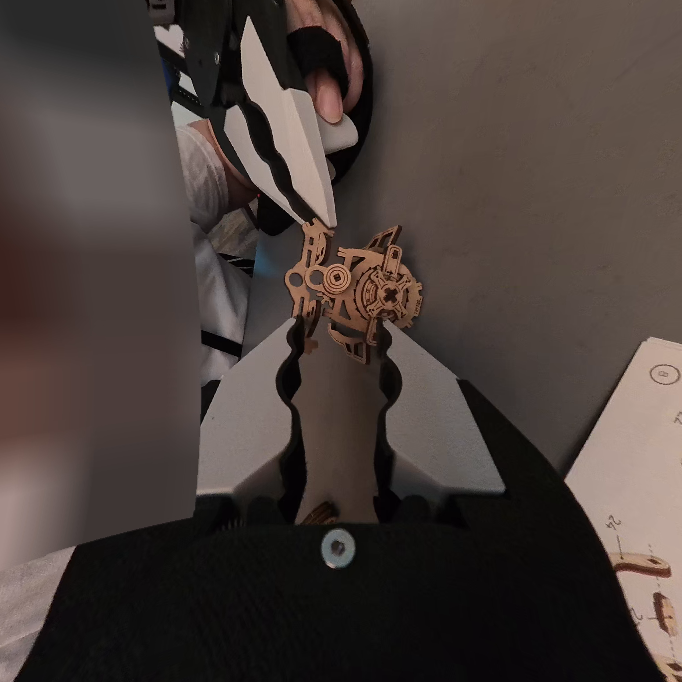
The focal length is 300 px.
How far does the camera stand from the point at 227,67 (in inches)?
6.73

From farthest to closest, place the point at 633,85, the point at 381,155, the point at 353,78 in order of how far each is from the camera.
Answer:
1. the point at 381,155
2. the point at 353,78
3. the point at 633,85

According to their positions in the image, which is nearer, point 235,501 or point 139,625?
point 139,625

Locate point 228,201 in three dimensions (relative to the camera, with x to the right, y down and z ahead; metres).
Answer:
(-0.150, -0.186, 0.397)

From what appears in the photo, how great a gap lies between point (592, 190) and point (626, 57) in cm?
5.3

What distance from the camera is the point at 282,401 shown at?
86mm

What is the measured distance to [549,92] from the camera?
5.36 inches

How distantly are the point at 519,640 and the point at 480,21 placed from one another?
10.68 inches

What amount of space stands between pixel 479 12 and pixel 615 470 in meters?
0.250

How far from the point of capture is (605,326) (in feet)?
0.349

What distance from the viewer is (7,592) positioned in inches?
8.63

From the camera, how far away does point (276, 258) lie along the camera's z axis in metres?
0.339

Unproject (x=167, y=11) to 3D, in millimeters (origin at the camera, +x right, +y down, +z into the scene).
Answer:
(-101, -192, 174)

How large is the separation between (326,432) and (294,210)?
0.150m

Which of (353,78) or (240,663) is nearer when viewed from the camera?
(240,663)

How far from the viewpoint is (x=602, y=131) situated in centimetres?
11.7

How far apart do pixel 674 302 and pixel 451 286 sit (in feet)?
0.266

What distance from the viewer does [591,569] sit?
0.050m

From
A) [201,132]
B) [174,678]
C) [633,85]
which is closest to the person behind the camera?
[174,678]

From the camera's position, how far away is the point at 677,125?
0.101m

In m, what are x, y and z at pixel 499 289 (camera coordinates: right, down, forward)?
(0.074, -0.024, 0.138)

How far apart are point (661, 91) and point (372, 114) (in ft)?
0.616

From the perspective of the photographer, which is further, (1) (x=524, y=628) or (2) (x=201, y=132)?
(2) (x=201, y=132)
